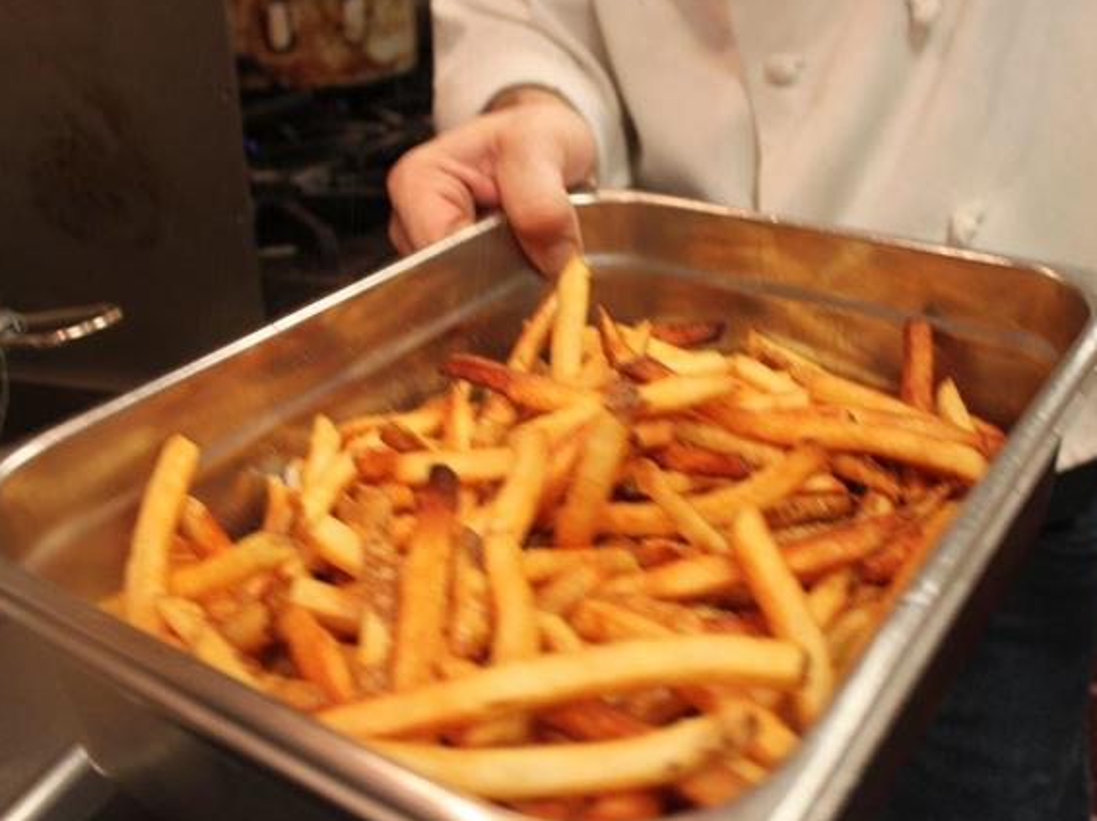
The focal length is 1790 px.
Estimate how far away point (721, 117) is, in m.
2.337
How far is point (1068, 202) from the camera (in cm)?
222.9
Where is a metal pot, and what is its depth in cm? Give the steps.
Location: (321, 14)
Opposite edges: (230, 14), (414, 14)
Size in pixels = 414 − 230 = 184 px
Physical size ≈ 31.0 cm
Depth = focal length × physical size / size in pixels = 1790 × 31.0 / 184 = 301.6 cm
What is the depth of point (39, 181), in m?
2.466
